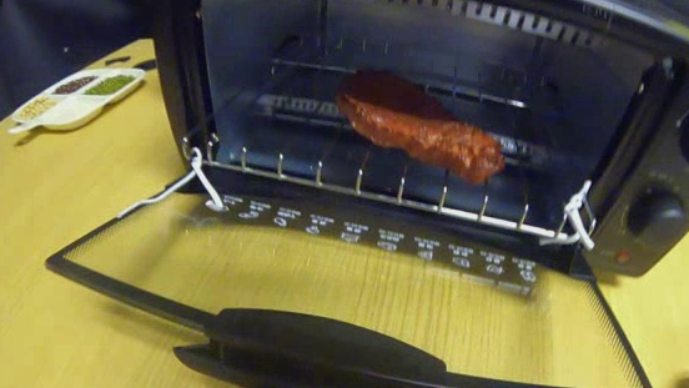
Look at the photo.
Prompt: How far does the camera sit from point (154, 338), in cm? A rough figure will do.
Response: 19

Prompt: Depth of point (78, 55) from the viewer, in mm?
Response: 675

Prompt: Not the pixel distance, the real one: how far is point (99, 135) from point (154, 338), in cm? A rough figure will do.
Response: 28

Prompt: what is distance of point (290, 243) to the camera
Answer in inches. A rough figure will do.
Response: 10

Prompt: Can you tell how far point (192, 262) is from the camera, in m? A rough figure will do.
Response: 0.24

